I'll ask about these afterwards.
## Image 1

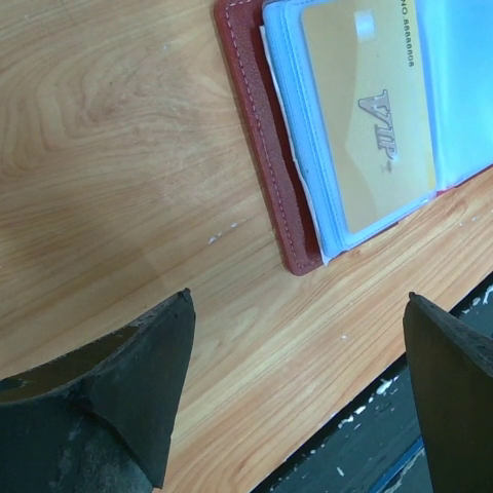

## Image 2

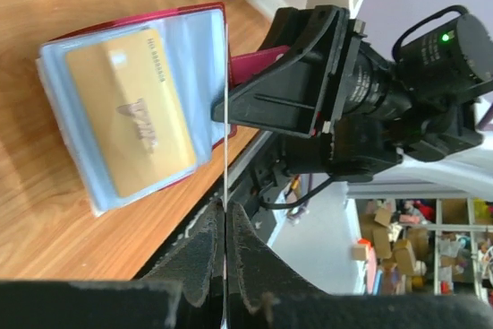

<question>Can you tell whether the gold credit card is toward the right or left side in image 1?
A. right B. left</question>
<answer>A</answer>
